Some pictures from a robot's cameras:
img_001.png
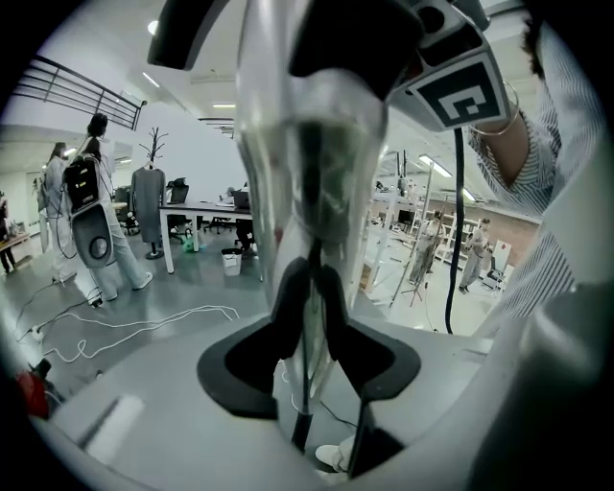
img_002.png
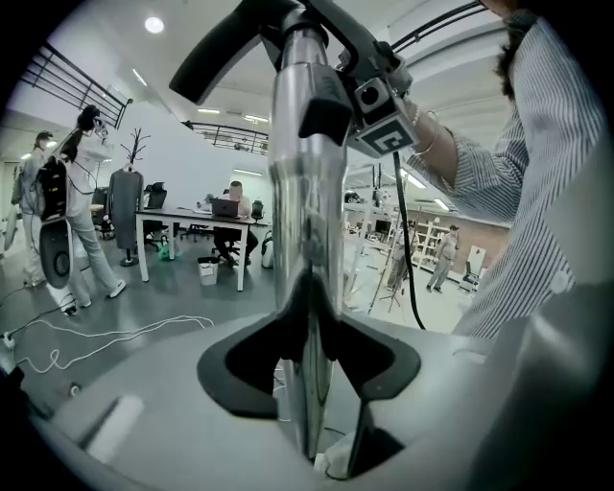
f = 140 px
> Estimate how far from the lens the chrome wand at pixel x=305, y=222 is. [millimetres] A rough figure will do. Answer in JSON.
{"estimate_mm": 74}
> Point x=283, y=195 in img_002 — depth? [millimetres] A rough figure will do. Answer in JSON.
{"estimate_mm": 76}
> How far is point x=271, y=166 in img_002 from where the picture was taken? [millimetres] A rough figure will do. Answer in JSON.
{"estimate_mm": 75}
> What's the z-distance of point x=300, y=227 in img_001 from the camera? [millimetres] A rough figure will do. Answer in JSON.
{"estimate_mm": 62}
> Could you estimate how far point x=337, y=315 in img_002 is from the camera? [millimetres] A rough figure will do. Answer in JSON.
{"estimate_mm": 78}
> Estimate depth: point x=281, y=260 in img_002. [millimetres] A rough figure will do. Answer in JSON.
{"estimate_mm": 81}
